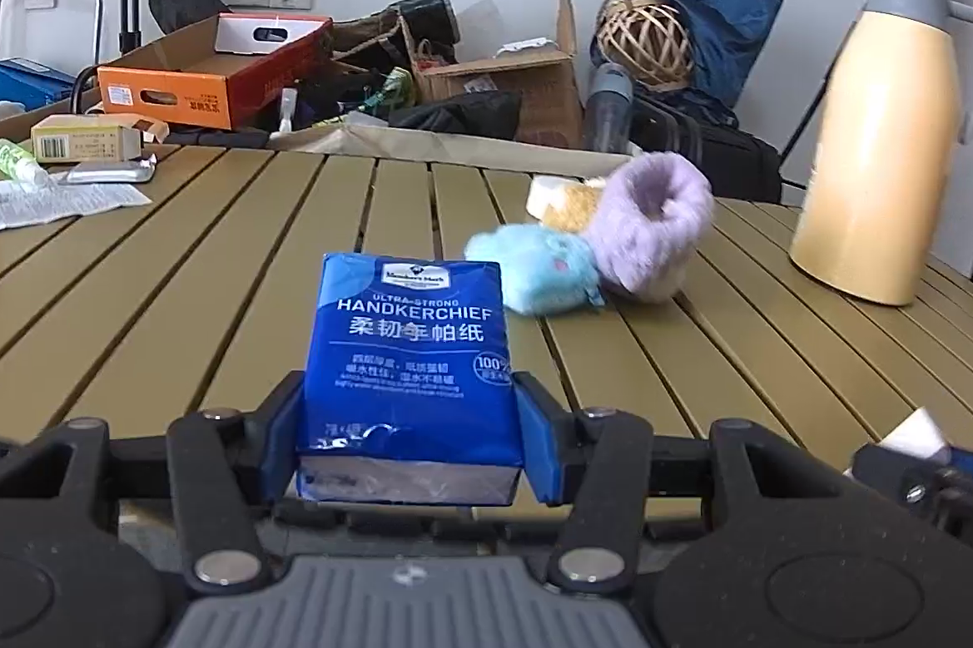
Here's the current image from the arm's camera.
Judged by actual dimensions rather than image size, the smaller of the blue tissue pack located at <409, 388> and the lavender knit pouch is the blue tissue pack.
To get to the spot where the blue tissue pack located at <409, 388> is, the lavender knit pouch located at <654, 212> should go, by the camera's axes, 16cm left, 5cm down and 25cm back.
